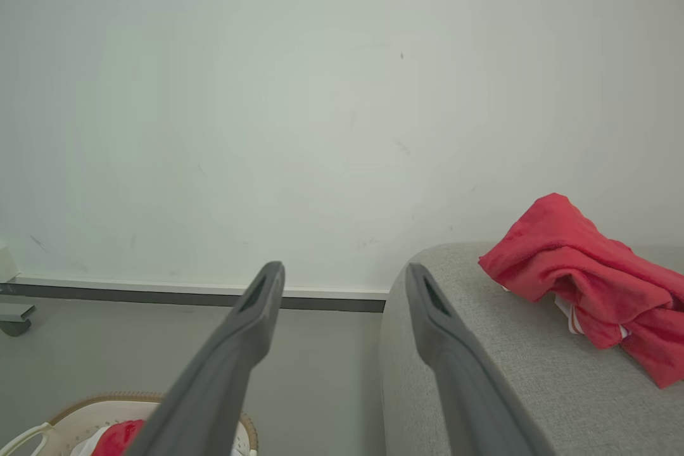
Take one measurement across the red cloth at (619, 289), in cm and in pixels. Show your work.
Physical size ~ 7.5 cm
Edge pixels: (589, 339), (640, 257)
Size in pixels = sqrt((640 - 589)**2 + (339 - 257)**2) = 97 px
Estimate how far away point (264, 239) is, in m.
0.737
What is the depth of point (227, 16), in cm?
52.9
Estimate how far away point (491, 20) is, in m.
0.514
